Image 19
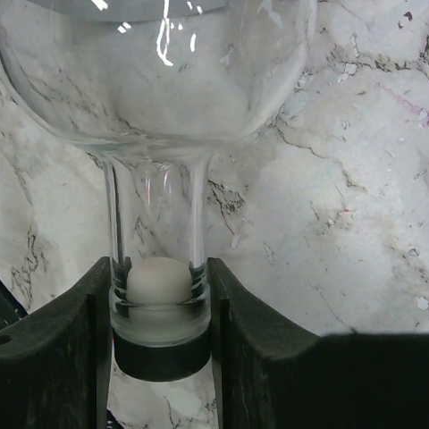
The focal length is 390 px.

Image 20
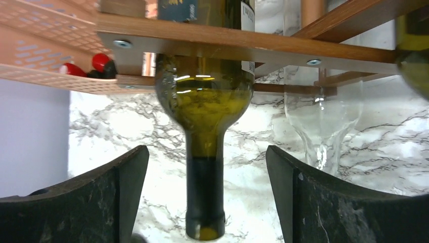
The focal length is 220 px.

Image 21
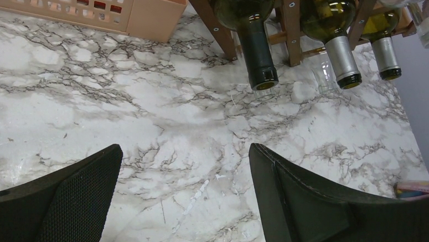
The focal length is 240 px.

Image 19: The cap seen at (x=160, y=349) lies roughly 4.1 centimetres from the fingertips.
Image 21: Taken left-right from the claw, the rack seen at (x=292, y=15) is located 14.4 centimetres right.
